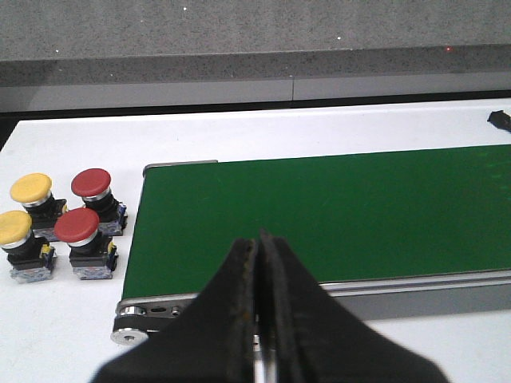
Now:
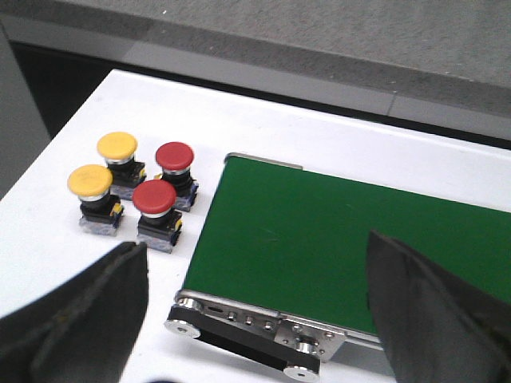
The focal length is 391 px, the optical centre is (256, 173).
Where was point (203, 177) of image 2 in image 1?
[130, 199]
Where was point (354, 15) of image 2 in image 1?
[239, 17]
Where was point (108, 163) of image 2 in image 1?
[26, 207]
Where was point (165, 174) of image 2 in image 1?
[87, 203]
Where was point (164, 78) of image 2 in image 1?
[74, 116]
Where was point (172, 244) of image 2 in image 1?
[111, 269]
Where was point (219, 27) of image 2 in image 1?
[113, 54]
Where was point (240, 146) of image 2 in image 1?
[160, 159]
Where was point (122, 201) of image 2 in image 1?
[51, 242]
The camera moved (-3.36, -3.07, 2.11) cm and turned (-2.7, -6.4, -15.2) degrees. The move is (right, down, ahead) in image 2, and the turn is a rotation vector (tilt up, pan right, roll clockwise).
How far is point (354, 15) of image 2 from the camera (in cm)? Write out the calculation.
Match in image 1: (239, 17)
Lens distortion: small
Corrected for the turn = (239, 17) rotated by (2.7, 6.4, 15.2) degrees = (328, 1)
Parallax in x = 328 − 354 = -26 px
Pixels from centre = 328 − 256 = 72 px
Depth = (focal length × move right − pixels from centre × move ahead) / parallax = (391 × (-3.36) − 72 × 2.11) / (-26) = (-1313.76 − 151.92) / (-26) = -1465.68 / (-26) = 56.4 cm
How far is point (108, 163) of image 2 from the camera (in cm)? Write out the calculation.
Match in image 1: (26, 207)
Lens distortion: small
Corrected for the turn = (26, 207) rotated by (2.7, 6.4, 15.2) degrees = (82, 135)
Parallax in y = 135 − 163 = -28 px
Pixels from centre = 135 − 173 = -38 px
Depth = (focal length × move down − pixels from centre × move ahead) / parallax = (391 × (-3.07) − (-38) × 2.11) / (-28) = (-1200.37 − (-80.18)) / (-28) = -1120.19 / (-28) = 40.0 cm
